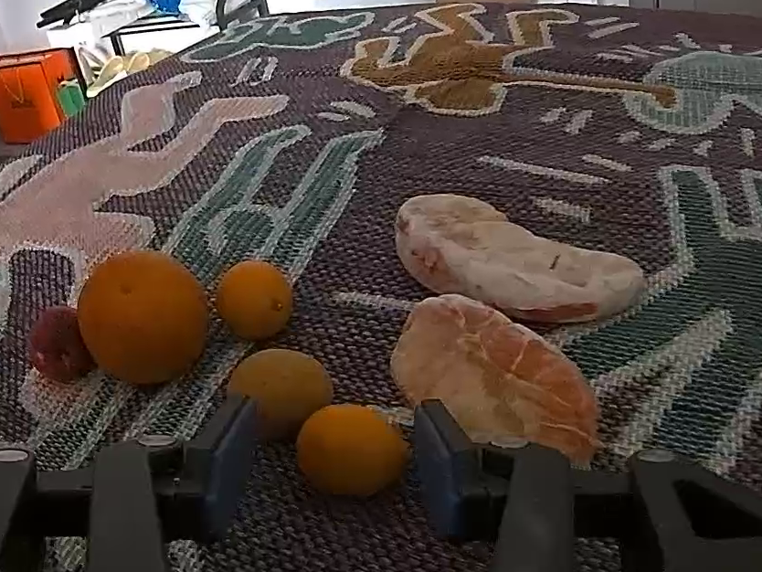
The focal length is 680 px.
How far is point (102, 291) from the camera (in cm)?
19.7
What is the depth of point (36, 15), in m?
2.272
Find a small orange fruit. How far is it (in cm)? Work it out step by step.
Position in the image: (349, 450)
Edge pixels: (348, 494), (356, 405)
Span in the image = sqrt((356 - 348)^2 + (494 - 405)^2) = 89 px
Actual span ≈ 2.2 cm
Distance = focal length * actual span / span in the image = 680 * 2.2 / 89 = 16.8 cm
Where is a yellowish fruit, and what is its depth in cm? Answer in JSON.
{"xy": [289, 385], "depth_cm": 17.3}
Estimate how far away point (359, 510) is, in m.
0.158
